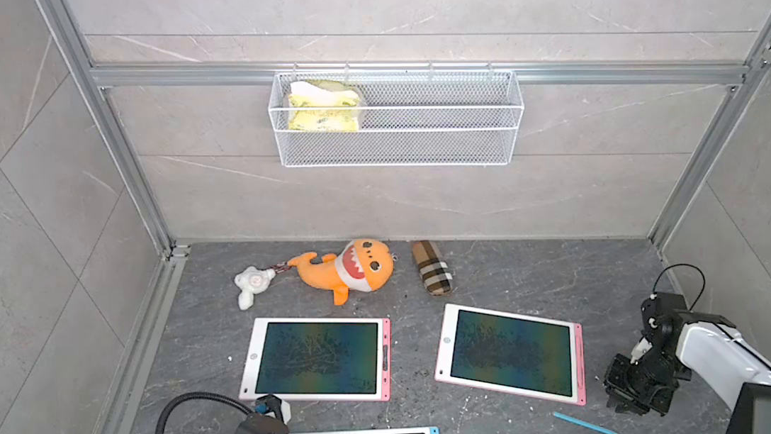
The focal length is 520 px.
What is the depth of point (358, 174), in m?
1.125
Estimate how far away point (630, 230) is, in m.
1.253
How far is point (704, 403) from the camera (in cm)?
96.3
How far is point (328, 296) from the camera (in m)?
1.117
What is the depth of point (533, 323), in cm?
108.2
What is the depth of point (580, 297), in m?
1.130
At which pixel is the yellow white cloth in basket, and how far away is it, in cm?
(319, 106), 88.6 cm
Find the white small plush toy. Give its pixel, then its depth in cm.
(251, 281), 109.9 cm
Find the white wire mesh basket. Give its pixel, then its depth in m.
(348, 116), 0.881 m
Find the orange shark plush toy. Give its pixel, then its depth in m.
(365, 265), 1.073 m
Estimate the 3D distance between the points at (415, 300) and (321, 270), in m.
0.213
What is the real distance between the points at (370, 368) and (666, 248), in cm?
79.5
